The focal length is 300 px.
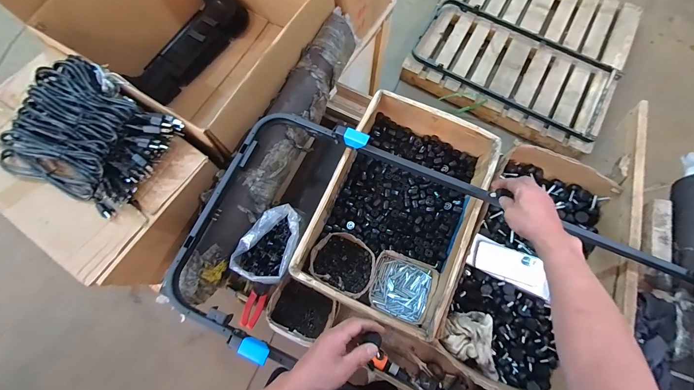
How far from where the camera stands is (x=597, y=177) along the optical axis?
2.501 ft

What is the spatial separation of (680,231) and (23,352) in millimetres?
2610

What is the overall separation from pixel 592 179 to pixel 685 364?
0.42 m

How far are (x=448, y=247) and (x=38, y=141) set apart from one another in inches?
40.08

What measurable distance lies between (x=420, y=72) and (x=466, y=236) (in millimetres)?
1287

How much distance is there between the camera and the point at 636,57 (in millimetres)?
1989

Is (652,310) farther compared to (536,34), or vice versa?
(536,34)

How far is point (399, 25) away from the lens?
1.81 metres

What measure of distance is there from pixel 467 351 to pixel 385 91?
65.0 cm

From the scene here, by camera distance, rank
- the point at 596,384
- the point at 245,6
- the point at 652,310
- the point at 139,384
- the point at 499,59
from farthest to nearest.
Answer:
1. the point at 499,59
2. the point at 139,384
3. the point at 245,6
4. the point at 652,310
5. the point at 596,384

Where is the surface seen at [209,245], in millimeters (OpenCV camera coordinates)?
(-307, 113, 663)

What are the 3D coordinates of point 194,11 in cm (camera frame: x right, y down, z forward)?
(-53.2, -64.0, 103.8)

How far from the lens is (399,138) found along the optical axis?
867 millimetres

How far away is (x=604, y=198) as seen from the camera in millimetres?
775

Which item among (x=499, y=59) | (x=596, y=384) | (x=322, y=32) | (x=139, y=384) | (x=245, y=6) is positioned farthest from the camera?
(x=499, y=59)

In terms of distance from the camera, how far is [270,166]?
715 mm

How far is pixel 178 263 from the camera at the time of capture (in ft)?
2.04

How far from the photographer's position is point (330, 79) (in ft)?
2.68

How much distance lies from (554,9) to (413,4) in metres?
0.83

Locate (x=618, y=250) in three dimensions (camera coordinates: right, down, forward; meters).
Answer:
(0.629, 0.128, 0.686)

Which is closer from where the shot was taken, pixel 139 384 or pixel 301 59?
pixel 301 59

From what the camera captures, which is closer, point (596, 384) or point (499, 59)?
point (596, 384)

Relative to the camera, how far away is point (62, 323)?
1504mm
